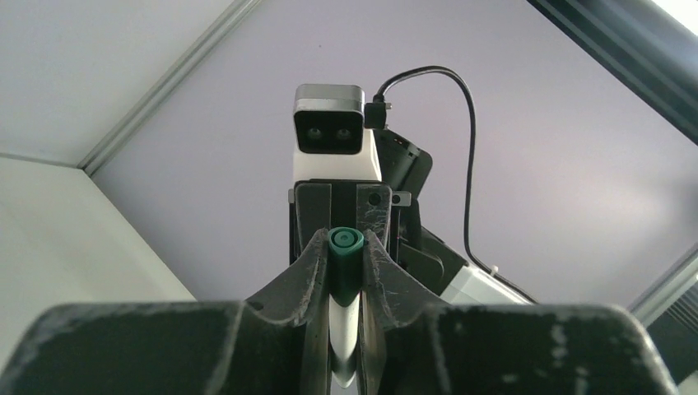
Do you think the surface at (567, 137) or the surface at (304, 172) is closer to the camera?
the surface at (304, 172)
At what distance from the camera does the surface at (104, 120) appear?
roughly 744mm
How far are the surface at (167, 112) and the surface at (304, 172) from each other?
roughly 708mm
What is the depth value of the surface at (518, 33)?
roughly 757mm
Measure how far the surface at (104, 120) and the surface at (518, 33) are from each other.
roughly 906mm
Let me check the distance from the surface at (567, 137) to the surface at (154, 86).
roughly 899mm
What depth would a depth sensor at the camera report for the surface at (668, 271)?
roughly 705mm
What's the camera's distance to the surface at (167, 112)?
roughly 802mm
